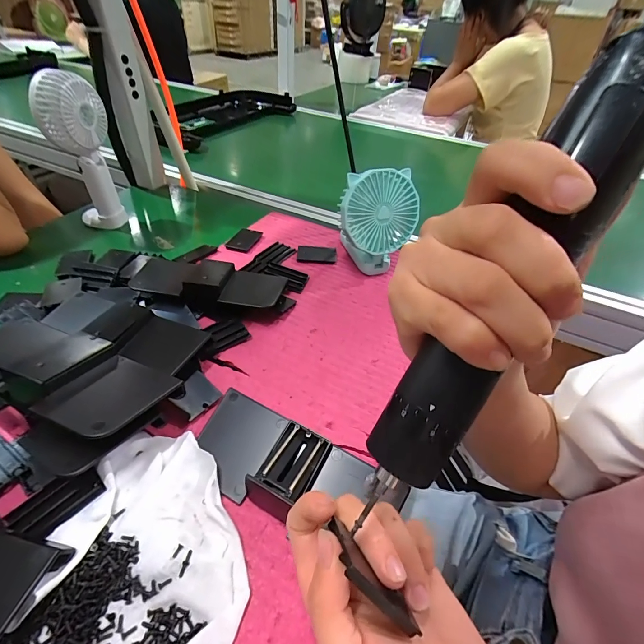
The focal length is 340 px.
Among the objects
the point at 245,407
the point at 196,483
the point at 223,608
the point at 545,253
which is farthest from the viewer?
the point at 245,407

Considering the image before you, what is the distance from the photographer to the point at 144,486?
0.830 feet

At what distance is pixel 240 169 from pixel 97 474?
1178 millimetres

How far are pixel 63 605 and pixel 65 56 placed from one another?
190.5cm

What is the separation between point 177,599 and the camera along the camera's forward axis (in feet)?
0.683

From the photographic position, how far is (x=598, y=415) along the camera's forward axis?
24.5 cm

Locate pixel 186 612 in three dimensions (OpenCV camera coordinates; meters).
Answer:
(-0.081, 0.173, 0.205)

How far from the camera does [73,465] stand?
0.766ft

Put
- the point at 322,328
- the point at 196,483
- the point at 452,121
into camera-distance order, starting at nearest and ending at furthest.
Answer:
the point at 196,483 → the point at 322,328 → the point at 452,121

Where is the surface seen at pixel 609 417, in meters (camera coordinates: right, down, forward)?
(0.203, 0.067, 0.242)

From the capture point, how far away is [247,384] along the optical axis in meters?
0.329

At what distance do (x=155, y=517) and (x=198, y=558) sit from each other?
0.043 metres

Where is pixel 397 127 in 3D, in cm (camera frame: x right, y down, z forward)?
(22.5, -57.8, 101.5)

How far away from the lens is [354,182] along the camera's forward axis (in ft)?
1.301

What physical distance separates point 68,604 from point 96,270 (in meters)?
0.335

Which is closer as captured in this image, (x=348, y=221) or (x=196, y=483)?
(x=196, y=483)

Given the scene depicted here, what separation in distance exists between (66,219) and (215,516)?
1.705 ft

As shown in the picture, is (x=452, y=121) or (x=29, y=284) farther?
(x=452, y=121)

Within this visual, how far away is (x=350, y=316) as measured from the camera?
40.6cm

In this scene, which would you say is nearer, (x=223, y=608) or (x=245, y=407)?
(x=223, y=608)

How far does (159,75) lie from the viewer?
0.542 metres

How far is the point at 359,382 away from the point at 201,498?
0.168 metres

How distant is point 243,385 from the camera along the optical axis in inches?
12.89
